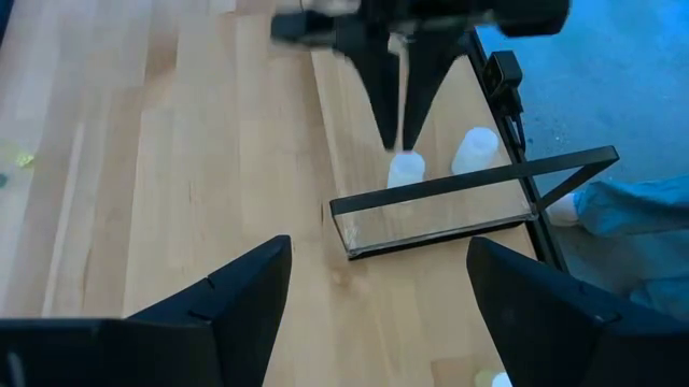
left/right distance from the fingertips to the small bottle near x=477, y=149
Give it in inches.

Right by 4.4 in

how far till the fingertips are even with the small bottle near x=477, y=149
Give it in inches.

8.9 in

